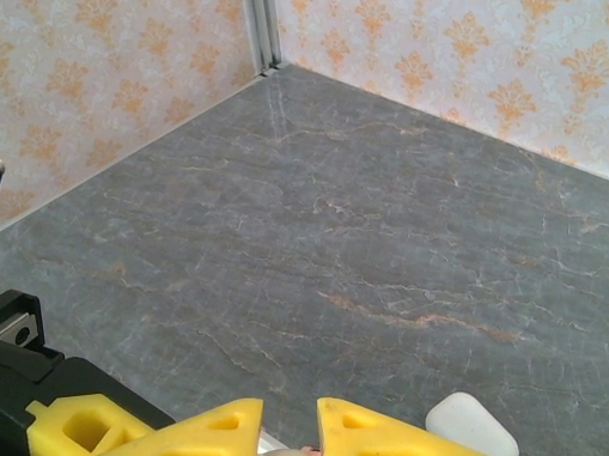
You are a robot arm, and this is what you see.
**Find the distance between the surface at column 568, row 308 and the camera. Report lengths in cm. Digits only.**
40.6

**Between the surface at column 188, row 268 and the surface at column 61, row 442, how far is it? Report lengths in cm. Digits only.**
37.5

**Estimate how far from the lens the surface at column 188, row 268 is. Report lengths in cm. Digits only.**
48.2

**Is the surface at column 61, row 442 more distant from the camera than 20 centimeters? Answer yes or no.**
no

